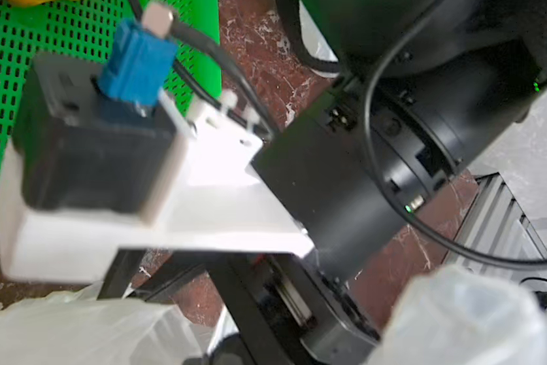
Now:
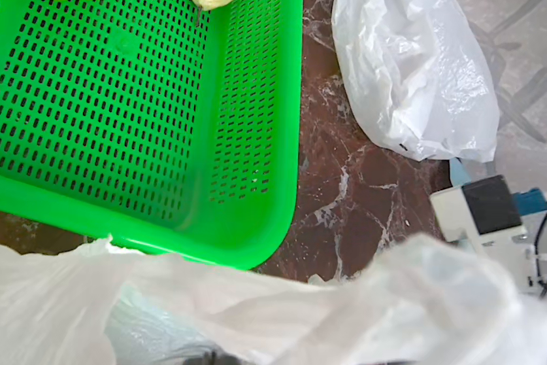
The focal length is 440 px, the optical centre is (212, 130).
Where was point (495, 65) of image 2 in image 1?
out of view
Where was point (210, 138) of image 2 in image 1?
hidden
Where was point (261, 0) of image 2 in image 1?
out of view
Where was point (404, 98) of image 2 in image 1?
hidden
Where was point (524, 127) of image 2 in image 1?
hidden
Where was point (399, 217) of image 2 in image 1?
hidden
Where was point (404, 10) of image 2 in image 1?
out of view
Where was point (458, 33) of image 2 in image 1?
out of view
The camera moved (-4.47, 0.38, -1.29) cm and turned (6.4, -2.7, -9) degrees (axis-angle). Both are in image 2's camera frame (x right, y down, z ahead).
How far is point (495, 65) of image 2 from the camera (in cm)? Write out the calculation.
In image 1: out of view, so can't triangulate
Depth ≈ 68.9 cm
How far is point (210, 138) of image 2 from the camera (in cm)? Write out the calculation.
In image 1: hidden, so can't triangulate
Depth ≈ 42.1 cm
